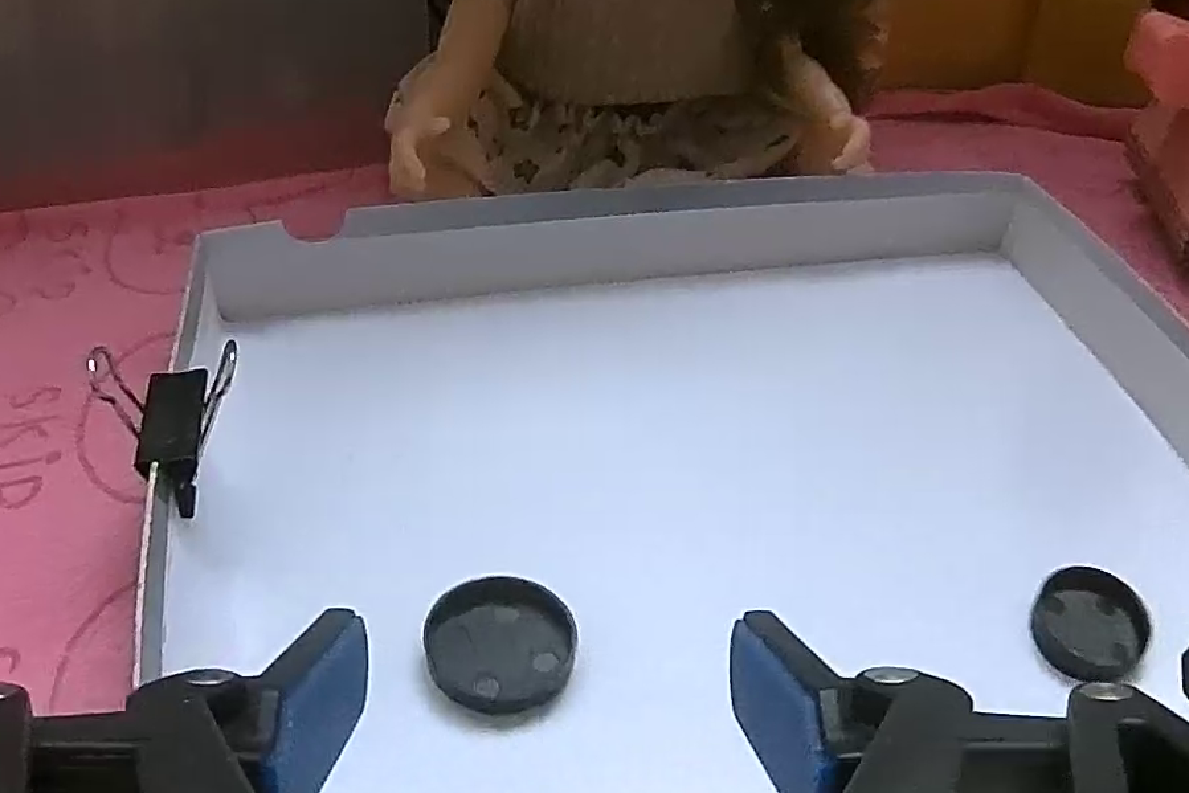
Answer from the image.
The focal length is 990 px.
### With respect to the image's vertical axis, is the black round disc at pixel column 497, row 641 displaced down or up from the doll?
Down

### What depth direction, closer to the camera or farther from it, takes the black round disc to the doll?
Farther

### Is the 3 inches finger gap wide enough to fit the black round disc?
Yes

